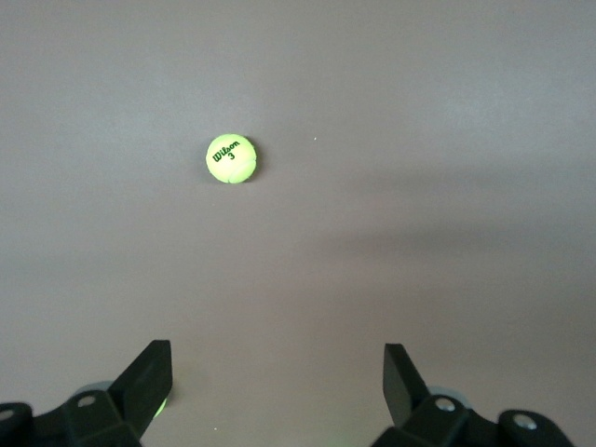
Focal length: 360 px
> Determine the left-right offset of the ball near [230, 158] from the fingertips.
left by 8.4 cm
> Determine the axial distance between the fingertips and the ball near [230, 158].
32.6 cm
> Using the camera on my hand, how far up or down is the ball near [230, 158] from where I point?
up by 12.5 cm
